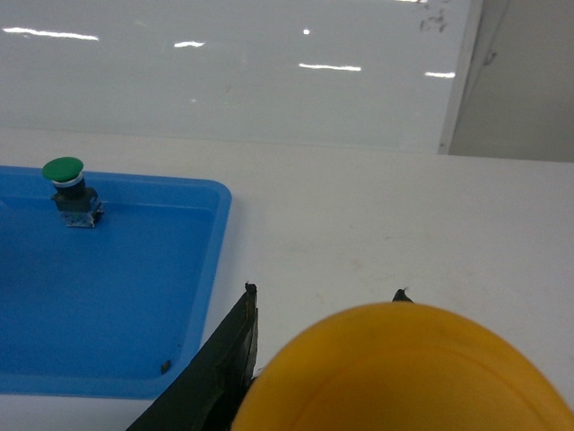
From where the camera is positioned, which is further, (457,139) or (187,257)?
(457,139)

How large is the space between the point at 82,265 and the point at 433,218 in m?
0.426

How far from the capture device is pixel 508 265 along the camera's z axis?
0.430m

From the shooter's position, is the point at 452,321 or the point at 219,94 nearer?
the point at 452,321

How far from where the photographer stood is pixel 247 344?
83mm

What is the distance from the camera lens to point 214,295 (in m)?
0.360

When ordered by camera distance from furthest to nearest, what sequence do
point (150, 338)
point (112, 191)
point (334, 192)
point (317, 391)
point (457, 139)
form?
point (457, 139), point (334, 192), point (112, 191), point (150, 338), point (317, 391)

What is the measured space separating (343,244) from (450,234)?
0.146 metres

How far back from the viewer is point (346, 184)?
524mm

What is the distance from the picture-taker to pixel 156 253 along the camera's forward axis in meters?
0.392

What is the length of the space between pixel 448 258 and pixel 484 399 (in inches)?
15.93

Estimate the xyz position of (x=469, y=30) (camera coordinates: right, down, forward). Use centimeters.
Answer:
(27.0, -29.9, 54.6)

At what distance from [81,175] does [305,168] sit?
29.7 centimetres

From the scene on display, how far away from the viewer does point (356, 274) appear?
40.2 centimetres

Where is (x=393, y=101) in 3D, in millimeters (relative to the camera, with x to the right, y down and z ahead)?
(164, -203, 585)

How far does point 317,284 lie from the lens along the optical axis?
38.6cm

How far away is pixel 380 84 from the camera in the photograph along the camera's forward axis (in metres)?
0.573

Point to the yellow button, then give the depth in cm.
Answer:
(404, 368), 6.3 cm
